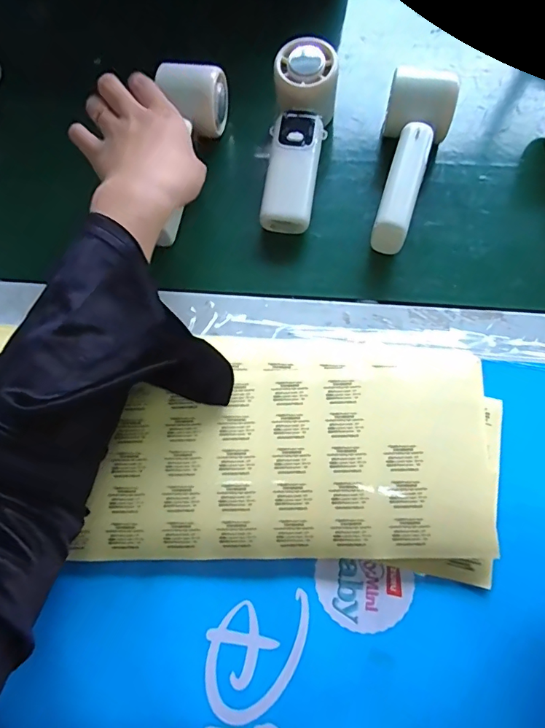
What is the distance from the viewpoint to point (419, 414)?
308 millimetres

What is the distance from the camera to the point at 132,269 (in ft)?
0.919

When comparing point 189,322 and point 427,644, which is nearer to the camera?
point 427,644

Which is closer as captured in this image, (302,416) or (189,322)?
(302,416)

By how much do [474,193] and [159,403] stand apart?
328mm

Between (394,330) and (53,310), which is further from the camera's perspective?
(394,330)

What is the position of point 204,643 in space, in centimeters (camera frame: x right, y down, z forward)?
(-4.4, 17.9, 28.9)

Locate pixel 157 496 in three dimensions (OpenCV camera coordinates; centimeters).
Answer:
(-7.6, 8.8, 30.1)

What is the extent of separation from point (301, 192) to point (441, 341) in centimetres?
17.1

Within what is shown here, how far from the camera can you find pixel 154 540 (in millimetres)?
298

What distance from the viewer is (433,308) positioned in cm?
36.6

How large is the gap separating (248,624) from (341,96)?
46.9cm

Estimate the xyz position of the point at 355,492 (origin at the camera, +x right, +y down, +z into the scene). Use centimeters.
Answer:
(5.4, 8.3, 29.4)

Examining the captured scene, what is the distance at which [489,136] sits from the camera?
0.422m

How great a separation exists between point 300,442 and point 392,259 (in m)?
0.183

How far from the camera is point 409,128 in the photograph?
0.376 m

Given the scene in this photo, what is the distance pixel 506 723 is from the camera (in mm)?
265

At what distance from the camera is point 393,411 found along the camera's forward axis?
1.008 ft

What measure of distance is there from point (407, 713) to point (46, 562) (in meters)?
0.234

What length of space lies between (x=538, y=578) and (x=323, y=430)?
0.519 feet

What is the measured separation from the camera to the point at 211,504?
11.71 inches

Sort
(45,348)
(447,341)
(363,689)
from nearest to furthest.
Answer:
(45,348)
(363,689)
(447,341)

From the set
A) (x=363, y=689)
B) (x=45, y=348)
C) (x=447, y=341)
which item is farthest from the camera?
(x=447, y=341)
